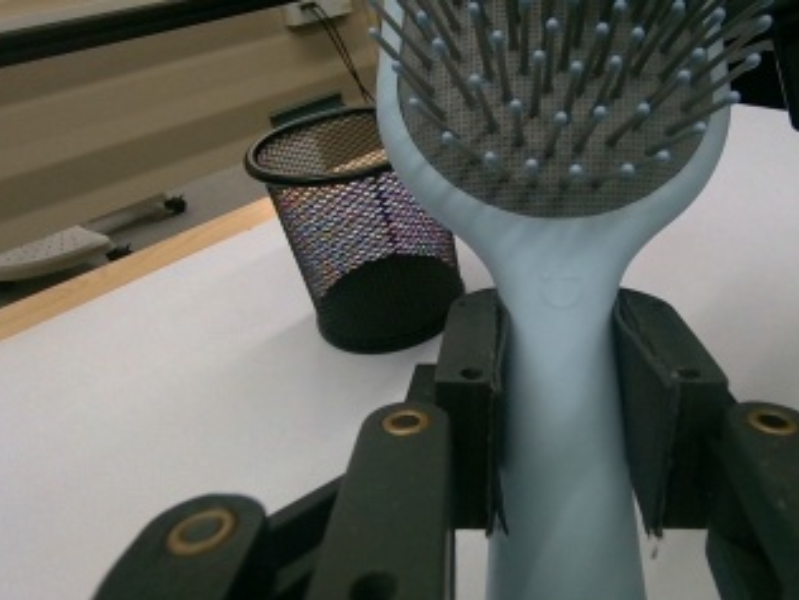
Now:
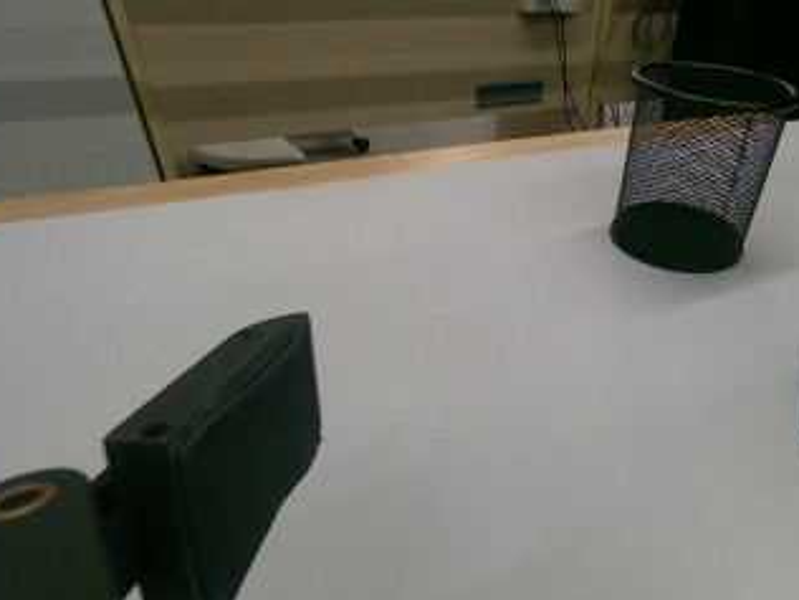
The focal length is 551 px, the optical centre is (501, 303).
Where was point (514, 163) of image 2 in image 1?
[227, 247]
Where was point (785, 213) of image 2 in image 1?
hidden
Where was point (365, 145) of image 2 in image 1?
[181, 205]
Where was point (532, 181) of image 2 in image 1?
[241, 269]
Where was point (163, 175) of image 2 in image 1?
out of view
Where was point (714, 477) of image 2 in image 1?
out of view
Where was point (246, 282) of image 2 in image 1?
out of view
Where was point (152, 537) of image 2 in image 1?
on the gripper
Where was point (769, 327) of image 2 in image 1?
hidden
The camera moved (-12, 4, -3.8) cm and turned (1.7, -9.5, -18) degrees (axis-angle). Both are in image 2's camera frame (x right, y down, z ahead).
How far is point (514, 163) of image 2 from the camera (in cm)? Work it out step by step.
In image 1: (227, 247)
Lens distortion: small
With the camera's turn undone = (227, 247) rotated by (-1.7, 9.5, 18) degrees = (358, 203)
Parallax in x = 358 - 514 = -156 px
Pixels from centre = 358 - 501 = -143 px
Depth = (focal length * move right - pixels from centre * move ahead) / parallax = (551 * (-12) - (-143) * (-3.8)) / (-156) = (-6612 - 543.4) / (-156) = -7155.4 / (-156) = 45.9 cm
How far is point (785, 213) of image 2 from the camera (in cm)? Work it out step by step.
In image 1: hidden, so can't triangulate
Depth by eye: about 39.6 cm
